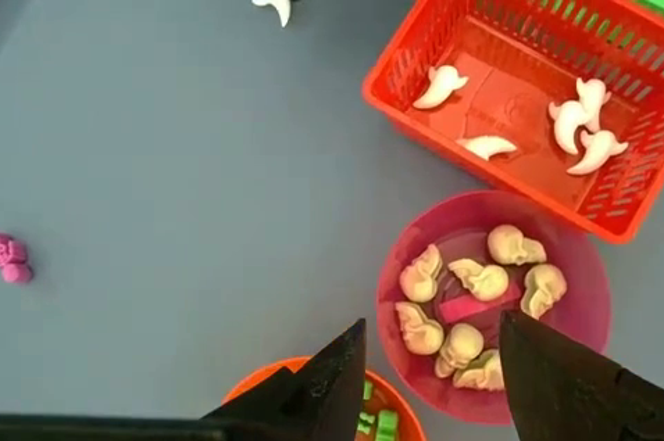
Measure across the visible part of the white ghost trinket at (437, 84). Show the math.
True size ~ 3.4 cm
Edge pixels: (413, 104), (456, 69)
Apparent size = sqrt((456 - 413)**2 + (104 - 69)**2) = 55 px
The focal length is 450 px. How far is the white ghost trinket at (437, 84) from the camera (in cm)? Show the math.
Distance = focal length * true size / apparent size = 450 * 3.4 / 55 = 27.8 cm
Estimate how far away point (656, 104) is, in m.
0.27
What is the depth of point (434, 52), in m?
0.28
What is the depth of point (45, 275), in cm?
29.2
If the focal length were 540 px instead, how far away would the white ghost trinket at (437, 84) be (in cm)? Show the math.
Distance = focal length * true size / apparent size = 540 * 3.4 / 55 = 33.4 cm
